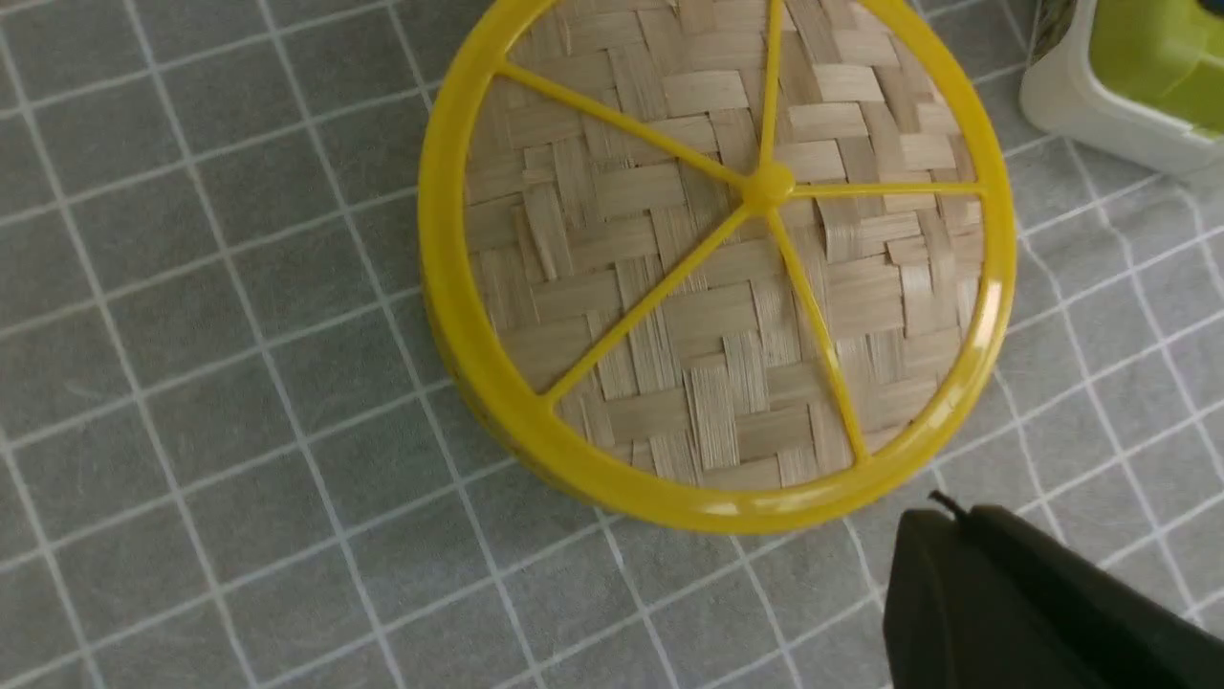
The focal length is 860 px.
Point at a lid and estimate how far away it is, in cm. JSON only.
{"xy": [737, 300], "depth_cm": 29.2}
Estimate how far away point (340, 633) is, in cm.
33.5
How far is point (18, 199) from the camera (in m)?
0.332
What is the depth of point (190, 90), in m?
0.349
